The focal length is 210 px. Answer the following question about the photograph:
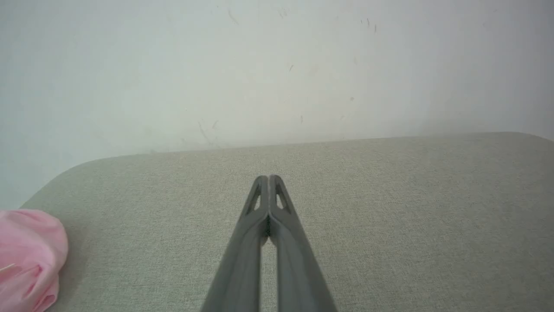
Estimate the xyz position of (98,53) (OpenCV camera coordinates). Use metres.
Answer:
(-0.391, -0.248, 0.449)

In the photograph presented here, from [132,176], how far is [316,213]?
32.3 cm

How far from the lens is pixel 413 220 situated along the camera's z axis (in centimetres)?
25.4

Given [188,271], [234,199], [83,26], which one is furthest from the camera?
[83,26]

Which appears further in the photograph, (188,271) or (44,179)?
(44,179)

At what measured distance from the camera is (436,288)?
0.195m

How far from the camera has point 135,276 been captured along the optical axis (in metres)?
0.218

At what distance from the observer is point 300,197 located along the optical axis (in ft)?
0.970

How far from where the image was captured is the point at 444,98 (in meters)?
0.542

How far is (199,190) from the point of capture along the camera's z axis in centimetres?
32.2

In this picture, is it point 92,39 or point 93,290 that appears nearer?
point 93,290

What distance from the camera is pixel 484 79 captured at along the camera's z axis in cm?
51.5

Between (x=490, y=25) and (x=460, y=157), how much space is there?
0.346m

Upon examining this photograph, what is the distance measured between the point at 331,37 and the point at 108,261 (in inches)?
21.21

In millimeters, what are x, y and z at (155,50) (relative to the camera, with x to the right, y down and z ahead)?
(-264, -250, 453)

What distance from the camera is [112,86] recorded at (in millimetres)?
492

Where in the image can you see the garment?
(27, 257)

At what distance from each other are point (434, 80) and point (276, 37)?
1.319 feet
